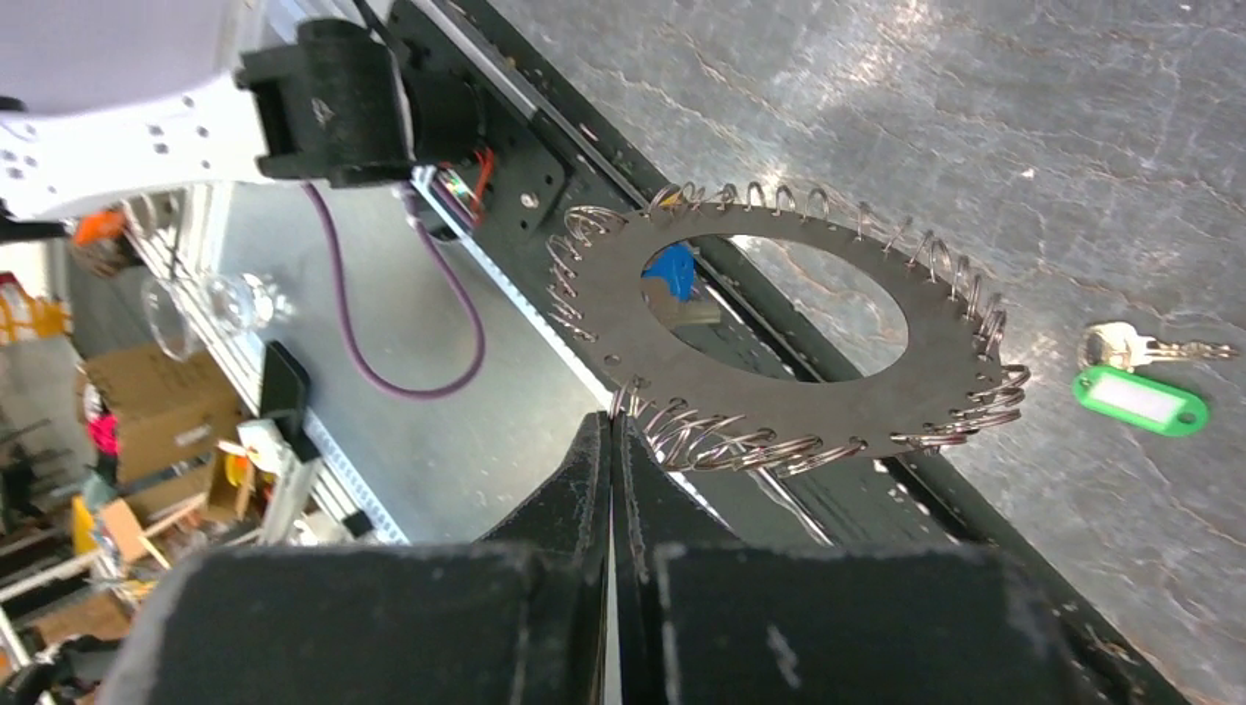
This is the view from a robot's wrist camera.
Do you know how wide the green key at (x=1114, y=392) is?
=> The width across the green key at (x=1114, y=392) works out to 2.2 centimeters.
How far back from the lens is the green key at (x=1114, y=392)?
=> The green key at (x=1114, y=392) is at a depth of 28.3 centimeters.
